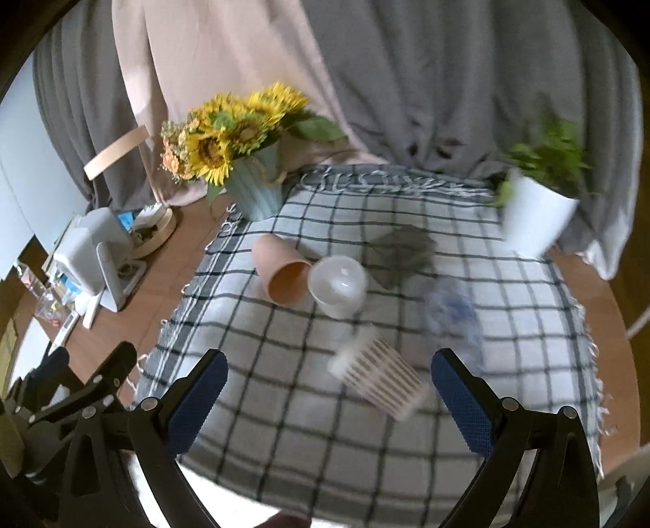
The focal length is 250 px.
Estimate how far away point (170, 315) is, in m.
0.369
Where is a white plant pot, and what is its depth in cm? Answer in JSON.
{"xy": [534, 219], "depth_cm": 29.8}
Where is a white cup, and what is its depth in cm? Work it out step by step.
Location: (339, 284)
Opposite edges: (316, 301), (364, 270)
Size in the image = √((364 - 316)² + (301 - 270)²) = 57 px
True size ≈ 6.8 cm
Distance = focal length · true size / size in the image = 250 · 6.8 / 57 = 29.8 cm
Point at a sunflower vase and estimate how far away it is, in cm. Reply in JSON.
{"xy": [254, 187], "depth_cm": 42.9}
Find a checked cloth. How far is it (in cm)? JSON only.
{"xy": [284, 427], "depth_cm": 24.4}
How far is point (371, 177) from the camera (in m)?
0.510
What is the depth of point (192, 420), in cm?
7.1
